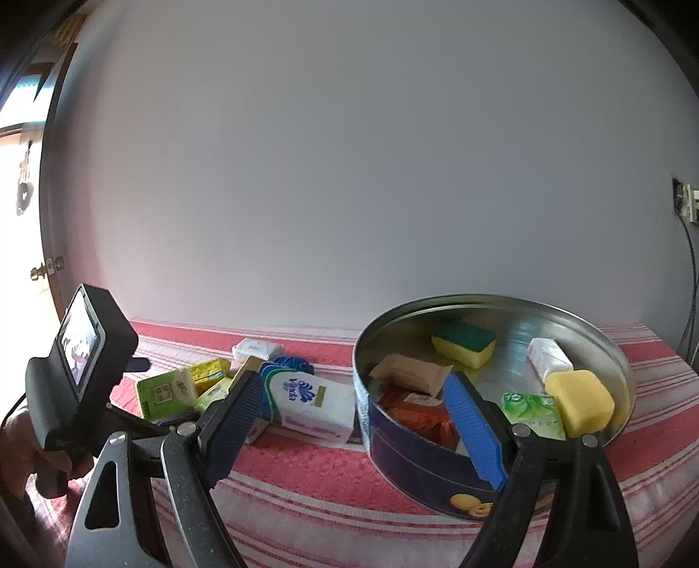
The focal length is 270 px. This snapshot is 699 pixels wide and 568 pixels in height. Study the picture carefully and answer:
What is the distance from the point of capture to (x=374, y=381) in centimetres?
25.7

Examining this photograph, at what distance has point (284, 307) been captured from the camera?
456 millimetres

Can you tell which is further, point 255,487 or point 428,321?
point 428,321

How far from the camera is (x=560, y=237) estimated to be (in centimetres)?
30.8

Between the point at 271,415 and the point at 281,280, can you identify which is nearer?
the point at 271,415

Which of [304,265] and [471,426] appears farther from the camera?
[304,265]

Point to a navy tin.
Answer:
[419, 463]

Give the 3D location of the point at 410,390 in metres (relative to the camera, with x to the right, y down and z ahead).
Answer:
(0.059, 0.091, 0.246)

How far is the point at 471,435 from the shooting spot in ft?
0.271

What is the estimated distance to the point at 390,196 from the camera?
0.348 m

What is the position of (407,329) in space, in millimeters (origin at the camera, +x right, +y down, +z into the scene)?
(70, 39, 318)

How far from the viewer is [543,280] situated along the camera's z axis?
1.104 ft

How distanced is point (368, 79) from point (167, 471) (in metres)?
0.432

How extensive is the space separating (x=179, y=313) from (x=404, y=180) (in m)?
0.537

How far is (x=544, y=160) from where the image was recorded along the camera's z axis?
27.4 cm

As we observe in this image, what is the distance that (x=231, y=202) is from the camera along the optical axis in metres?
0.403

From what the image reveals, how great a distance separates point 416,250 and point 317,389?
232 millimetres

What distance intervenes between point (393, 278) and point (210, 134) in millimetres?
401
